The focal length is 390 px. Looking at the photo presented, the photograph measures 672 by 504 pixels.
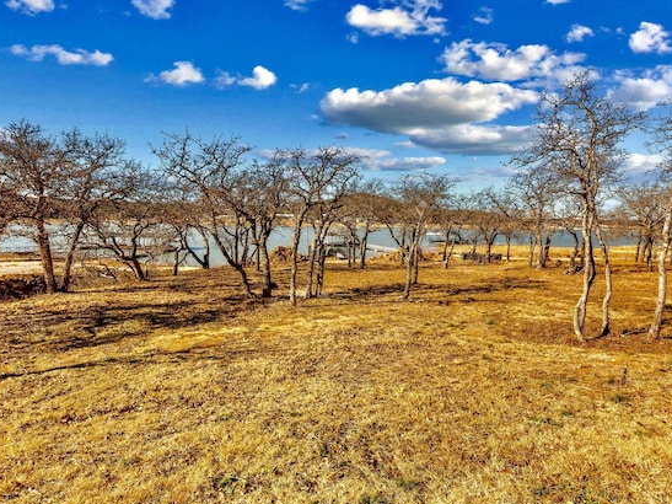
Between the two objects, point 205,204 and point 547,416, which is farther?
point 205,204

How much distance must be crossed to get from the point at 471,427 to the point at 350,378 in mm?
4144

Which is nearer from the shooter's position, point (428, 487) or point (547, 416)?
point (428, 487)

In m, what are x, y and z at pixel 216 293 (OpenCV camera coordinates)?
(-8.04, 2.78, 26.30)

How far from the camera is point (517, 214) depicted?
146ft

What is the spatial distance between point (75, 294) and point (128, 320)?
8271mm

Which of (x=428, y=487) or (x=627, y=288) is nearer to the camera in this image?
(x=428, y=487)

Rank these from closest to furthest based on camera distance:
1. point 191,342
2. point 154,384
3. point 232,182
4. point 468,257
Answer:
point 154,384 → point 191,342 → point 232,182 → point 468,257

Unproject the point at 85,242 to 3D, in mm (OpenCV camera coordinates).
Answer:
(-16522, -600, 25811)

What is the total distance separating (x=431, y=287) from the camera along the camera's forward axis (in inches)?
1227

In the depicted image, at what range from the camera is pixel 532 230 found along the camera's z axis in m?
42.9

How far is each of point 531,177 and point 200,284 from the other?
79.6 ft

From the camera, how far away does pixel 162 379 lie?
39.1 feet

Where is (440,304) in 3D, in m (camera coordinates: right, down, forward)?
(6.42, 3.22, 23.83)

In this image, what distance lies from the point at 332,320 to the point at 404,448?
1161 centimetres

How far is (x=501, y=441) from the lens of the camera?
8289mm

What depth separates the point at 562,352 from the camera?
1431cm

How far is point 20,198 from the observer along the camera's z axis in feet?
32.8

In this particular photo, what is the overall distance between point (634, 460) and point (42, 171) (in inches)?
836

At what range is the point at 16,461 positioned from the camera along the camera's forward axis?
7.64 m

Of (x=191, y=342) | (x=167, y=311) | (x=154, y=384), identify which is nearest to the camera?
(x=154, y=384)

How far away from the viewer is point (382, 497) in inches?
263

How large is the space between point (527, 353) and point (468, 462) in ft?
26.6
